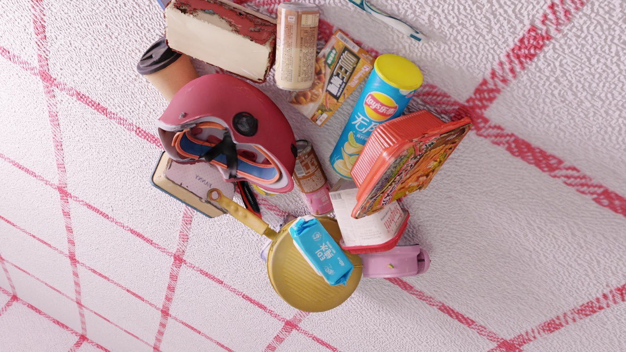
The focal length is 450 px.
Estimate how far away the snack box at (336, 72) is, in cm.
70.0
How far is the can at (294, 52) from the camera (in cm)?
64.6
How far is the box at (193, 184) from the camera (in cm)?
92.8
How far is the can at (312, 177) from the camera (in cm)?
83.7
